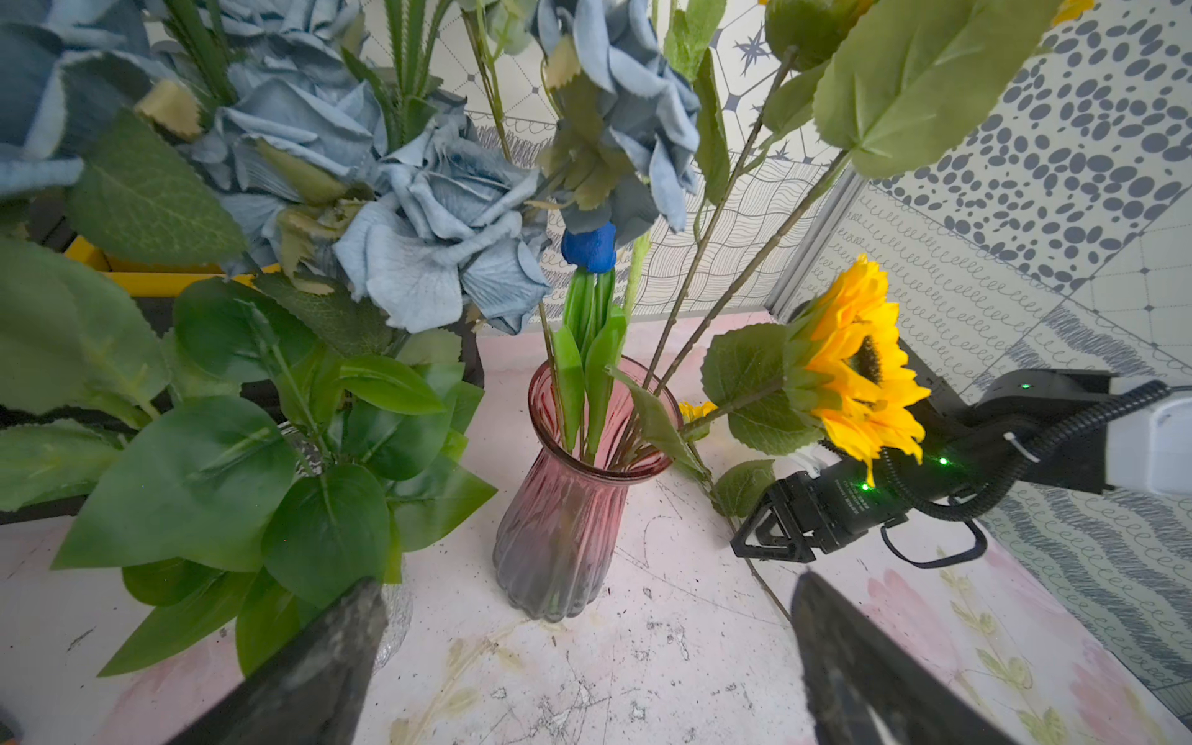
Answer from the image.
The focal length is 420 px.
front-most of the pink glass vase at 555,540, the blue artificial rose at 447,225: the blue artificial rose
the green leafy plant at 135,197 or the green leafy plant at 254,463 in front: the green leafy plant at 135,197
